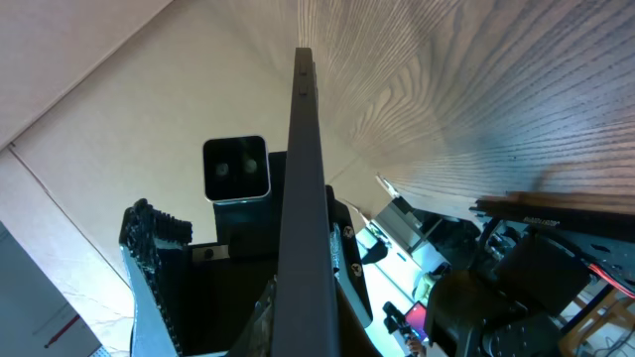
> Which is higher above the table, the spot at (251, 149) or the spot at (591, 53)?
the spot at (251, 149)
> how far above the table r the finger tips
~18.4 cm
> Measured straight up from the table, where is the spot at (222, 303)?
~23.7 cm
